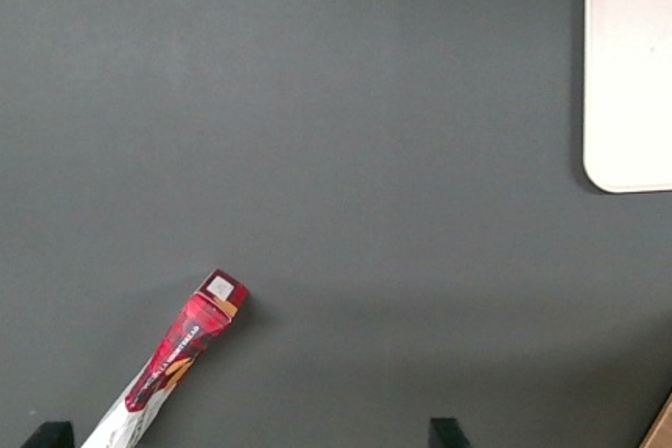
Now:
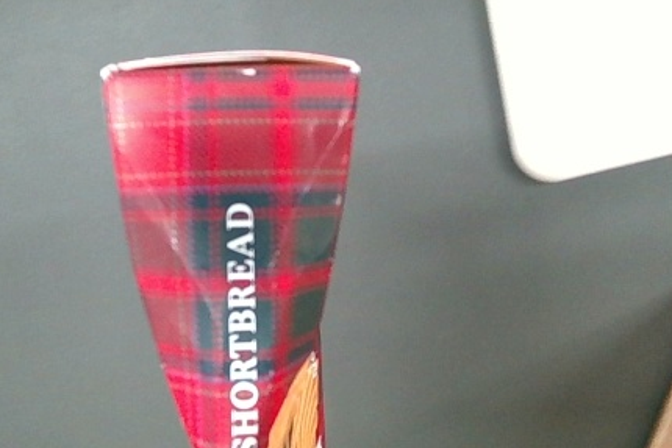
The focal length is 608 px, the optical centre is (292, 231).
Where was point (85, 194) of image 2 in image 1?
[229, 133]
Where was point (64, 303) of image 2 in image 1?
[190, 221]
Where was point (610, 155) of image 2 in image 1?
[658, 181]
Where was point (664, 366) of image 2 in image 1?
out of view
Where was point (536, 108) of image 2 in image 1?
[607, 132]
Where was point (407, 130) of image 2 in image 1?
[500, 130]
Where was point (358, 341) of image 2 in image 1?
[426, 298]
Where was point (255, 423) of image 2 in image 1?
moved
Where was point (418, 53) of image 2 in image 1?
[521, 71]
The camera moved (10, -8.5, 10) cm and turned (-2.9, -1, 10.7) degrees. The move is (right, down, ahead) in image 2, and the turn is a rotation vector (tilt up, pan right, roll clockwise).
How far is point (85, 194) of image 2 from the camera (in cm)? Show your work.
Same point in image 1: (229, 133)
Lens distortion: small
Without the rotation = (229, 133) rotated by (2.9, 1, -10.7) degrees = (219, 114)
Disparity in x = 219 - 85 = 134 px
Pixels from centre = 219 - 292 = -73 px
Depth = (focal length · move right - pixels from centre · move ahead) / disparity = (608 · 10 - (-73) · 10) / 134 = (6080 - (-730)) / 134 = 6810 / 134 = 50.8 cm
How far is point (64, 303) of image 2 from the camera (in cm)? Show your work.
Same point in image 1: (190, 221)
Lens distortion: small
Without the rotation = (190, 221) rotated by (2.9, 1, -10.7) degrees = (198, 209)
Disparity in x = 198 - 64 = 134 px
Pixels from centre = 198 - 292 = -94 px
Depth = (focal length · move right - pixels from centre · move ahead) / disparity = (608 · 10 - (-94) · 10) / 134 = (6080 - (-940)) / 134 = 7020 / 134 = 52.4 cm
